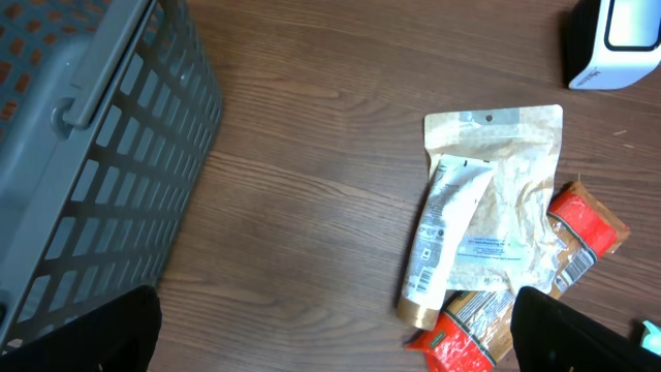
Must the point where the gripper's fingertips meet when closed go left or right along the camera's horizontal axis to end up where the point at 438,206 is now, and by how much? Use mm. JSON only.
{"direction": "right", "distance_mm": 128}

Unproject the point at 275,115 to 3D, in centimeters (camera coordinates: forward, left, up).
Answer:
(45.5, 7.8, 9.8)

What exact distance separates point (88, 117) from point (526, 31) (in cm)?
54.9

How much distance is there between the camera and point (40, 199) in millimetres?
174

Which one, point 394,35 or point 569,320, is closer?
point 569,320

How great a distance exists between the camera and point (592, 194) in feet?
1.486

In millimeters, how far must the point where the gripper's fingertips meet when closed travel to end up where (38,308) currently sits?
201

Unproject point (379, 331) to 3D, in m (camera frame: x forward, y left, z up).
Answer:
(0.420, -0.059, -0.180)

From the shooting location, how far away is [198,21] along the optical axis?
0.471m

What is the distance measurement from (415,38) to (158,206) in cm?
40.0

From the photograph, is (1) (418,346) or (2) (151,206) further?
(1) (418,346)

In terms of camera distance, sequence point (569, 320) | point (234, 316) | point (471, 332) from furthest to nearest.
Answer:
point (234, 316)
point (471, 332)
point (569, 320)

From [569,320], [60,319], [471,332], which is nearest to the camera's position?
[569,320]

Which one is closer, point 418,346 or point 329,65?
point 418,346

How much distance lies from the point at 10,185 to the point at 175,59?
0.340 m

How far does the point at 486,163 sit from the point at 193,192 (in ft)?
1.217

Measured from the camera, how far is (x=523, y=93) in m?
0.471

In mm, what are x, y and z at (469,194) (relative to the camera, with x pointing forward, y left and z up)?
(391, -160, -9)

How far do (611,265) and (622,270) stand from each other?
1.5 cm

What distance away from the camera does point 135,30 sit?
18.9 centimetres

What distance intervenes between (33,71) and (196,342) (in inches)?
15.86

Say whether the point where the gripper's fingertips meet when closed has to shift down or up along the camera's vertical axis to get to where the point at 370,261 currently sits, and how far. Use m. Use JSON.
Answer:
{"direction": "down", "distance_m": 0.062}

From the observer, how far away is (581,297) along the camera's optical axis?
43.3 cm

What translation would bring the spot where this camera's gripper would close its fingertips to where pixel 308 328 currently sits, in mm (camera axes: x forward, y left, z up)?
(323, 29, -142)

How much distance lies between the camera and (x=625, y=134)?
0.467 metres

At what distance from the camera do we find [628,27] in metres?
0.406

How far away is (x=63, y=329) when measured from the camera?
67 mm
